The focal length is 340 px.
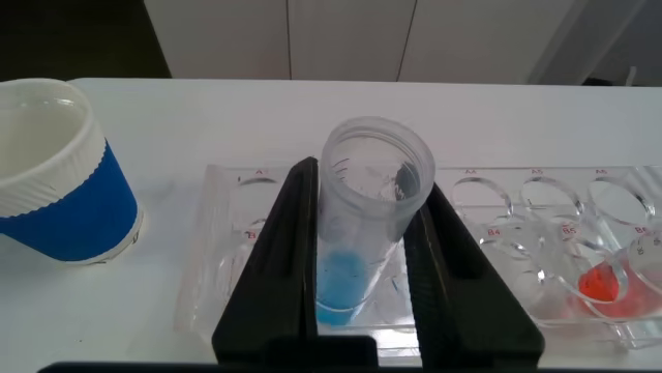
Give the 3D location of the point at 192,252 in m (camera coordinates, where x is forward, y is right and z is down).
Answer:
(0.221, -0.088, 0.044)

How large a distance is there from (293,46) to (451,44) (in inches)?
20.18

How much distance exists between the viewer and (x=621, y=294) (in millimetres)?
171

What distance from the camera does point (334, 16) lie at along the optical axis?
105.4cm

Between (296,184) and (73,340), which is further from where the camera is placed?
(73,340)

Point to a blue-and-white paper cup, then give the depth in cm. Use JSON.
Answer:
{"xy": [57, 170], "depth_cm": 15.1}

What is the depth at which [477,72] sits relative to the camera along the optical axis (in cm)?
101.4

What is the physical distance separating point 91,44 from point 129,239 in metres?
2.066

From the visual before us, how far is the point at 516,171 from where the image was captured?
0.276m

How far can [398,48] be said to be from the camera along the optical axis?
1100 millimetres

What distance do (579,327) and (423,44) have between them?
101.6cm

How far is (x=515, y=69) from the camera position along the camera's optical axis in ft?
3.109

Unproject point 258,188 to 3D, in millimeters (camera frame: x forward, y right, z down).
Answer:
(256, -51, 2)

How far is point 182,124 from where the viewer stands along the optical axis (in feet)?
0.962

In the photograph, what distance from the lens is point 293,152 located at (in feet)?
0.921

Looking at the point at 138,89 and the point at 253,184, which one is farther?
the point at 138,89

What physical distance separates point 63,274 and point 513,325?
0.249 meters

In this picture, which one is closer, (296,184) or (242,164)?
(296,184)
